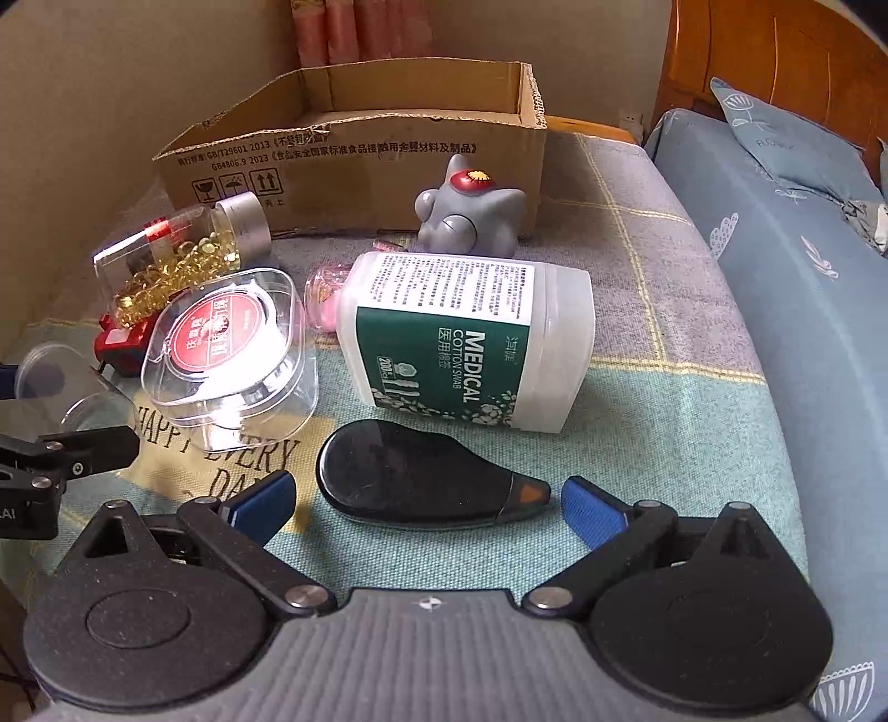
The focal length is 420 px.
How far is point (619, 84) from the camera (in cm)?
97.5
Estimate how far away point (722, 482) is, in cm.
14.6
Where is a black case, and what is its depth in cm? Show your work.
Position in the image: (414, 481)
Edges: (317, 459), (546, 508)
Size in pixels = √((546 − 317)² + (508 − 459)²) = 234 px
Physical size ≈ 8.4 cm
Depth = focal length × physical size ÷ size in pixels = 420 × 8.4 ÷ 234 = 15.1 cm
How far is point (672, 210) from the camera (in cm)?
27.3
